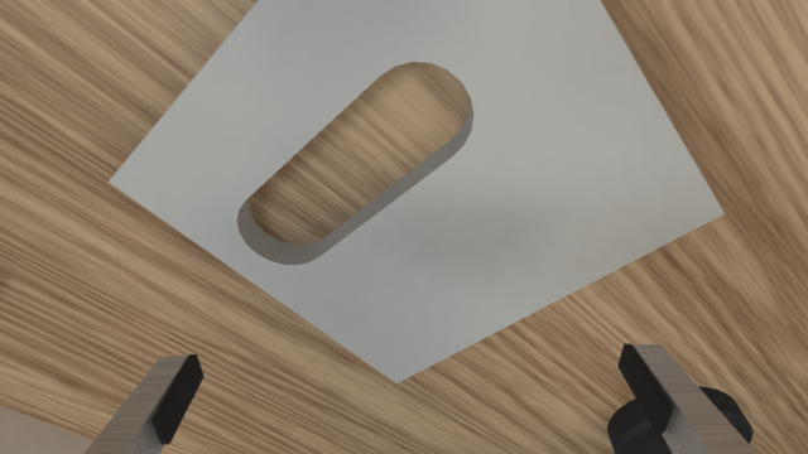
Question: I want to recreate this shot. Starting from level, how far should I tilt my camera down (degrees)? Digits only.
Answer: 54

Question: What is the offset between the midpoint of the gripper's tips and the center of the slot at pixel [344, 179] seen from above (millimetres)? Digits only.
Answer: 32

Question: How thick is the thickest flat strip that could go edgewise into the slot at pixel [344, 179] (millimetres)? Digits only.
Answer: 45

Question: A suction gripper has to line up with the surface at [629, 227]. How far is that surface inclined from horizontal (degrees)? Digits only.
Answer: 0

